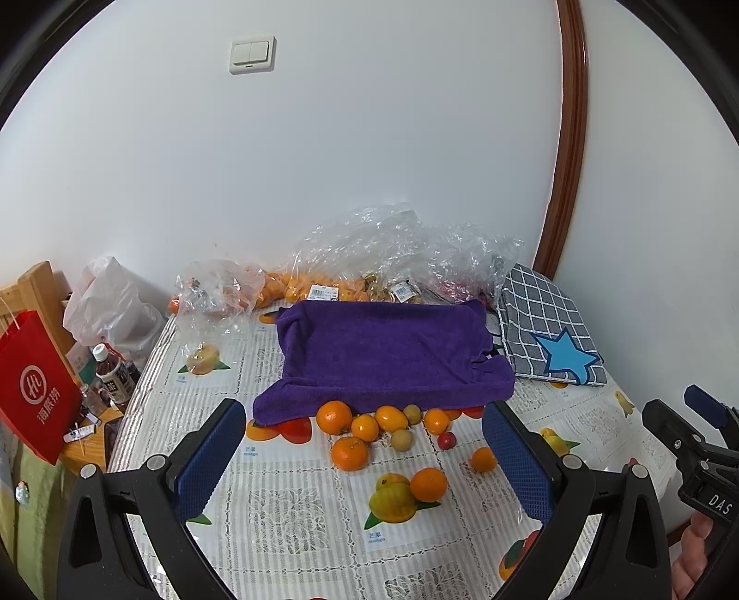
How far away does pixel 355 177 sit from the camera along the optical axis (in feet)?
1.804

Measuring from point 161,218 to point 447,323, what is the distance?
0.666m

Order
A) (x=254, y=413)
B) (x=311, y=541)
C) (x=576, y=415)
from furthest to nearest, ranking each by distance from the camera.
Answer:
(x=576, y=415), (x=254, y=413), (x=311, y=541)

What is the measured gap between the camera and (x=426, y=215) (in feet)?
2.059

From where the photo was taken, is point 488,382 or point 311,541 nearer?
point 311,541

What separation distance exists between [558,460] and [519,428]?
0.022 metres

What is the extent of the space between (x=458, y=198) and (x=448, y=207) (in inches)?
1.42

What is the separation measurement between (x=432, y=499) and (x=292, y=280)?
0.466m

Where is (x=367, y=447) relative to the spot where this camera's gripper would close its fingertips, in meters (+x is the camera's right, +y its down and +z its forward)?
(0.003, 0.119, 0.189)

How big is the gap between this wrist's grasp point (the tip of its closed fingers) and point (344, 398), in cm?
22.6

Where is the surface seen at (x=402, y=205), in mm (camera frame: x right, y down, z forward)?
(84, -258, 603)

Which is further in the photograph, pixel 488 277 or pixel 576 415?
pixel 488 277

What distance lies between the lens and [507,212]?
0.655 meters

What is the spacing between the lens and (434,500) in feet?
0.821

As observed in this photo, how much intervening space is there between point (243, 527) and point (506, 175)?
850 millimetres

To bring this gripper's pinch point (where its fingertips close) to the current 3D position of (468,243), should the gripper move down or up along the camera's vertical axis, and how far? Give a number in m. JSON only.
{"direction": "up", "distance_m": 0.178}

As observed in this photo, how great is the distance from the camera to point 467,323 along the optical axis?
519mm

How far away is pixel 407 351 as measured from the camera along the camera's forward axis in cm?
46.6

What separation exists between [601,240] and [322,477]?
0.803 meters

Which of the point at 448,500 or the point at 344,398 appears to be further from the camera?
the point at 344,398

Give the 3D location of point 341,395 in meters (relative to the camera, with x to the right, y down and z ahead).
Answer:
(-0.029, 0.095, 0.345)

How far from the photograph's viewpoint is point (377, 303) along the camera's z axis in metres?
0.521

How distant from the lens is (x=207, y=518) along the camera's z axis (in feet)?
0.693

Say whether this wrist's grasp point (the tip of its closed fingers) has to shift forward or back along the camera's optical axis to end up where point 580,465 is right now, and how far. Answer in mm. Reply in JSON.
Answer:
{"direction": "back", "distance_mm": 71}

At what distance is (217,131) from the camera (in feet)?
1.399

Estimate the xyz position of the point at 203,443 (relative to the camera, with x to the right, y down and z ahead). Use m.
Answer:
(-0.052, 0.040, 0.074)

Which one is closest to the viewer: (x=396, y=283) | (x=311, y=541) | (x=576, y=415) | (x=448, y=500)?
(x=311, y=541)
